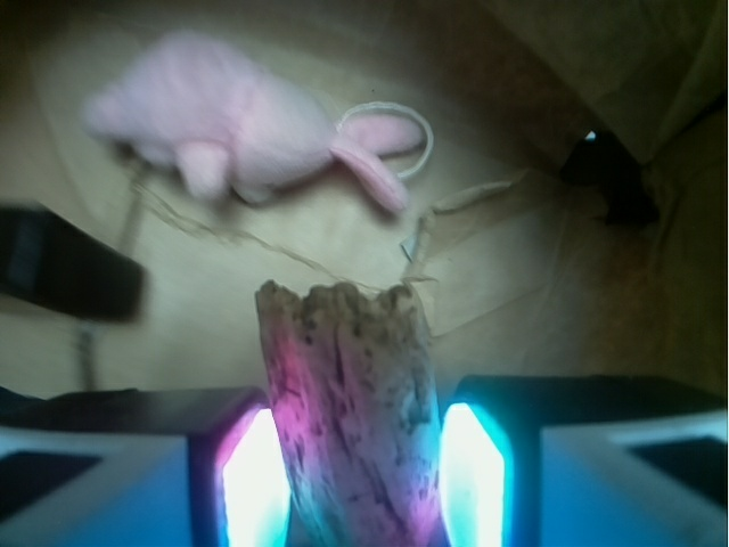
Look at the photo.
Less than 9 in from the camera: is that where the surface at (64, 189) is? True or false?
true
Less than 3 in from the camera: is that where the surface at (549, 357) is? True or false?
false
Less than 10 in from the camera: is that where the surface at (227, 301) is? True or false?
true
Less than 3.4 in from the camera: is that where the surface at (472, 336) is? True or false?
false
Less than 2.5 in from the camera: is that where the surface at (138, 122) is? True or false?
false
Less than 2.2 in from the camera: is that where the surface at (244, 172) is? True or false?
false
